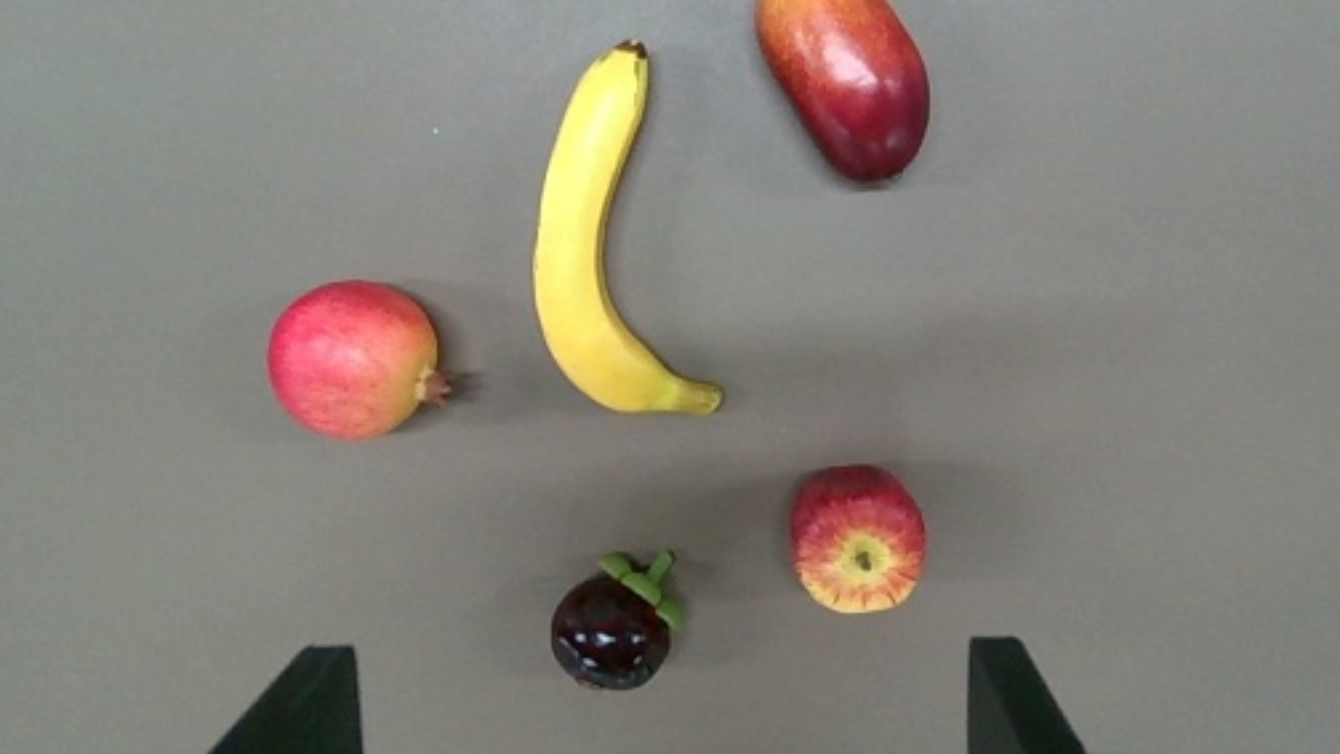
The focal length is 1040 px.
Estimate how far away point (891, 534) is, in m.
0.491
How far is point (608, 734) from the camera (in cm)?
57.3
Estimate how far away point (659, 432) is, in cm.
54.6
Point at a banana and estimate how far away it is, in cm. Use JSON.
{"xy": [600, 355], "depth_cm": 50.5}
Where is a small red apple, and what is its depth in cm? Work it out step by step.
Position in the image: (861, 536)
Opposite edges: (857, 464), (857, 611)
Span in pixels = 611 - 464 = 147 px
True span: about 7.1 cm
Depth = focal length * true span / span in pixels = 1040 * 7.1 / 147 = 50.2 cm
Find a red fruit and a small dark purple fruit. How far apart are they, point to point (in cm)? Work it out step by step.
Red fruit: pixel (350, 355), depth: about 47.9 cm
Small dark purple fruit: pixel (611, 624), depth: about 51.0 cm
Gap in the image plane: about 17.9 cm
Depth gap = 51.0 - 47.9 = 3.1 cm
Straight-line distance = sqrt(gap in the image plane^2 + depth gap^2) = sqrt(17.9^2 + 3.1^2) = 18.2 cm
